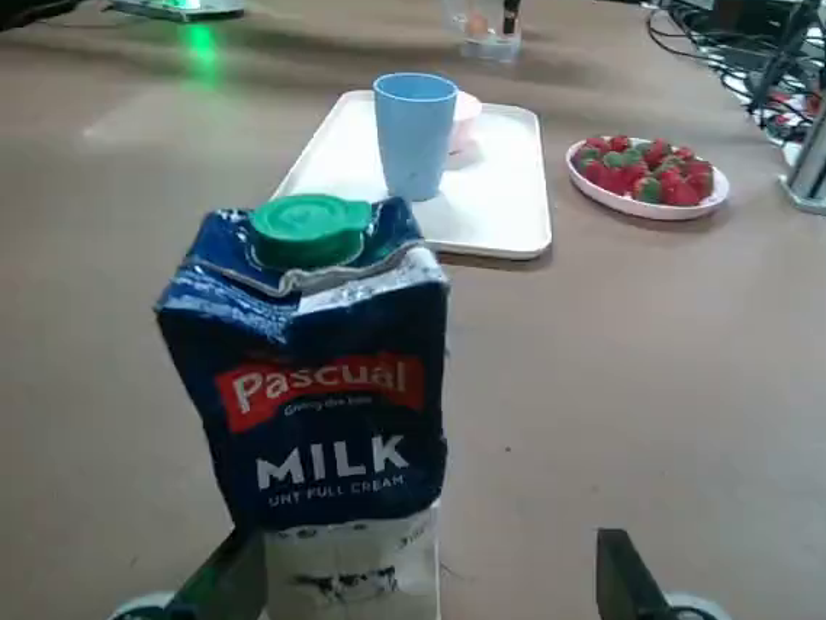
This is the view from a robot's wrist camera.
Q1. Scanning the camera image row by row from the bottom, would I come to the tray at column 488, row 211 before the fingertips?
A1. no

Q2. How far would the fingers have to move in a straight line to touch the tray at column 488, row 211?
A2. about 44.8 cm

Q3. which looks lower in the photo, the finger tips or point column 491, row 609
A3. point column 491, row 609

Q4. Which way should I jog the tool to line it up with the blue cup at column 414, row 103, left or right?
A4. left

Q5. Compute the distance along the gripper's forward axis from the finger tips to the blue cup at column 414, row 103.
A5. about 36.5 cm

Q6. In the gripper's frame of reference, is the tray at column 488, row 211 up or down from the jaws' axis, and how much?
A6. 13.3 cm up

